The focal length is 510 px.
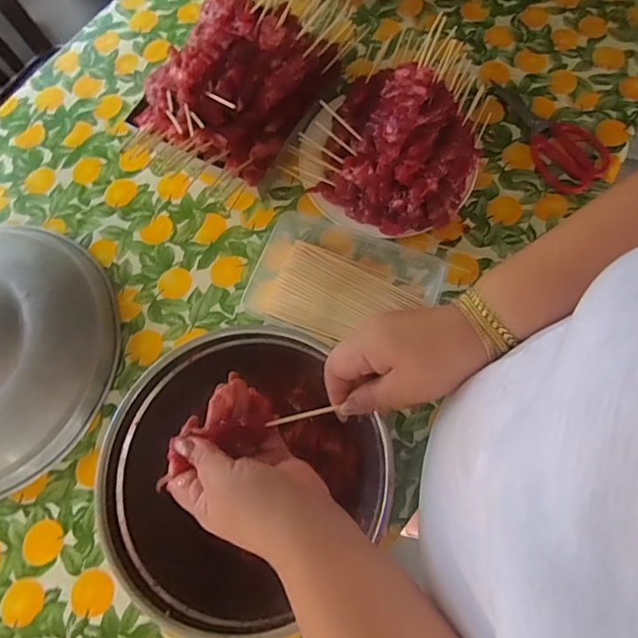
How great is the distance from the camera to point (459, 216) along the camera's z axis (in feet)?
2.272

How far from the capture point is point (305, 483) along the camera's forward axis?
0.375 m

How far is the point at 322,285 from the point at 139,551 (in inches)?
14.05

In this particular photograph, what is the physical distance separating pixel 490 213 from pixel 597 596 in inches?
23.34

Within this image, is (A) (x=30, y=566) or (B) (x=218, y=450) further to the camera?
(A) (x=30, y=566)

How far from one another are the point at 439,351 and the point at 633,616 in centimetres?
20.9

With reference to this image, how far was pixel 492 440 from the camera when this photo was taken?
0.312 metres

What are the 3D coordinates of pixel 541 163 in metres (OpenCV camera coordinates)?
(0.327, -0.229, 0.711)

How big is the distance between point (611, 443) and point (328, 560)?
0.651ft

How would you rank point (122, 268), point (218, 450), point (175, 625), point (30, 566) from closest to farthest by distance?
1. point (218, 450)
2. point (175, 625)
3. point (30, 566)
4. point (122, 268)

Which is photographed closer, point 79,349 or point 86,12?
point 79,349

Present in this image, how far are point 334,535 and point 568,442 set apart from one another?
185 mm

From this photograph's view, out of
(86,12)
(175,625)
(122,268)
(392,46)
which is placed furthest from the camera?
(86,12)

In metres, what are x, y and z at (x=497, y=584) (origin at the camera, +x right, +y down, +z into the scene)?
(0.076, 0.112, 0.220)

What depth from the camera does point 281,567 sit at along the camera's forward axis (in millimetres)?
340

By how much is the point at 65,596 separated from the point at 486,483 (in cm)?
54.0

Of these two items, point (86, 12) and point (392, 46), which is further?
point (86, 12)

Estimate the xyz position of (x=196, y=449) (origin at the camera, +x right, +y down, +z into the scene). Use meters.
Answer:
(-0.092, 0.097, 0.399)

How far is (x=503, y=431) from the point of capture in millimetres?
302

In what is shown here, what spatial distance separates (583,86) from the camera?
2.451 ft

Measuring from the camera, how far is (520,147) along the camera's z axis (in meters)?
0.723

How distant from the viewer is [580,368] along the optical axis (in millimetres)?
225

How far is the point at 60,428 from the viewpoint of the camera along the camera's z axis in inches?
25.61
